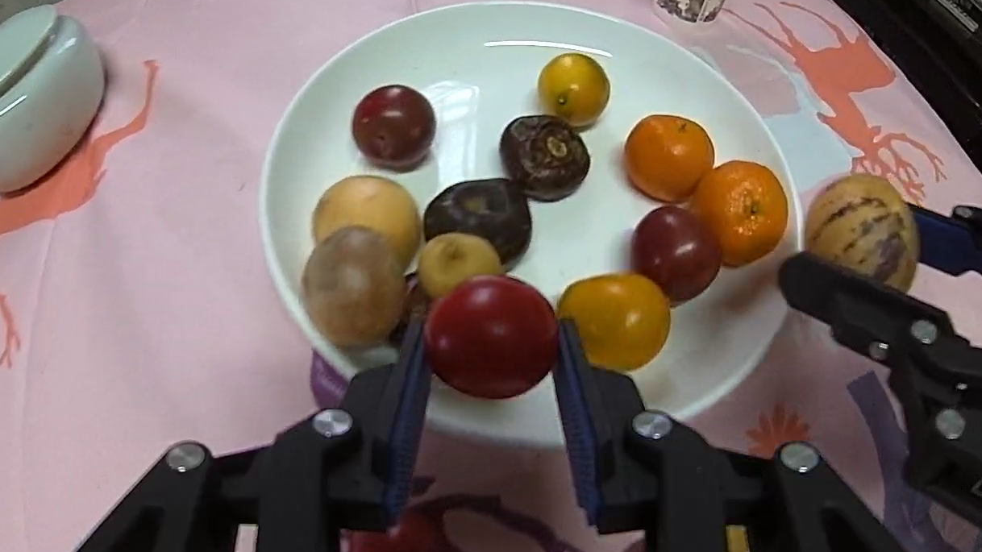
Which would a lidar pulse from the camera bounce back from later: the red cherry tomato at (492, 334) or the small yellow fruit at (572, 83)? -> the small yellow fruit
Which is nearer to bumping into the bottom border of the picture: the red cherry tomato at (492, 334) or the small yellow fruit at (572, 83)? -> the red cherry tomato
